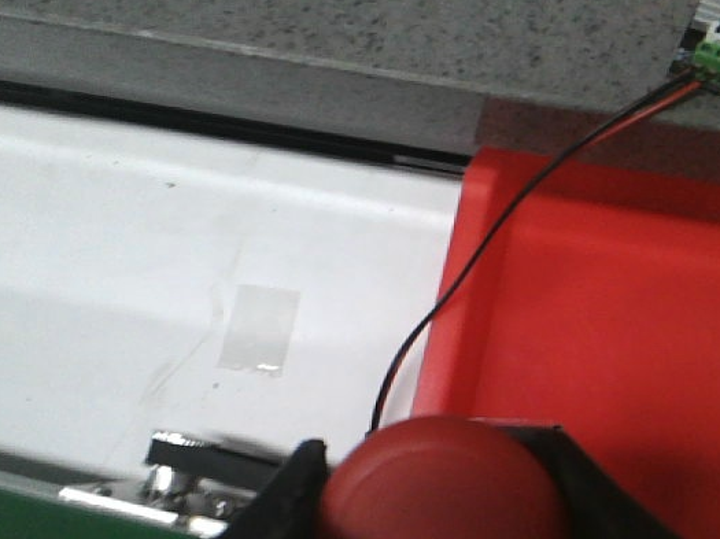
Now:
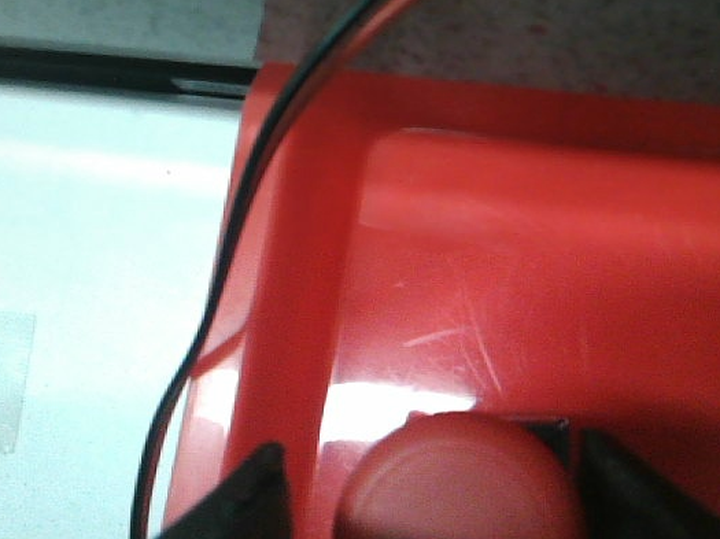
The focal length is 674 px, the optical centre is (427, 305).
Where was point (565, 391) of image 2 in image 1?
[639, 350]
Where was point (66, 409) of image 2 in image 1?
[318, 350]
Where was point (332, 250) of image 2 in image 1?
[502, 259]
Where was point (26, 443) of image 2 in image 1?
[290, 371]
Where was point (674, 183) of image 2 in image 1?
[703, 235]
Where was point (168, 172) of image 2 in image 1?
[389, 210]
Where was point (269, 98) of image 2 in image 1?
[488, 169]
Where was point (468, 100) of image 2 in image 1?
[595, 179]
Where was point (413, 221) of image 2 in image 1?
[547, 247]
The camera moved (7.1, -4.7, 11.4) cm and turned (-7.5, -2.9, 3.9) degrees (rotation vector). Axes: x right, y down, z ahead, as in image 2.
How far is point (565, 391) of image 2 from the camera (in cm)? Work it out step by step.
Same point in image 1: (639, 350)
Lens distortion: small
With the camera's turn undone = (639, 350) rotated by (7.5, 2.9, -3.9) degrees = (677, 246)
Parallax in y = 246 - 391 = -145 px
Pixels from centre = 246 - 305 = -59 px
Depth = (focal length * move down - pixels from centre * move ahead) / parallax = (674 * (-4.7) - (-59) * 11.4) / (-145) = (-3167.8 - (-672.6)) / (-145) = -2495.2 / (-145) = 17.2 cm
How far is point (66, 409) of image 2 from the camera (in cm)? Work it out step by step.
Same point in image 1: (318, 350)
Lens distortion: small
With the camera's turn undone = (318, 350) rotated by (7.5, 2.9, -3.9) degrees = (353, 268)
Parallax in x = 353 - 66 = 287 px
Pixels from centre = 353 - 427 = -74 px
Depth = (focal length * move right - pixels from centre * move ahead) / parallax = (674 * 7.1 - (-74) * 11.4) / 287 = (4785.4 - (-843.6)) / 287 = 5629 / 287 = 19.6 cm
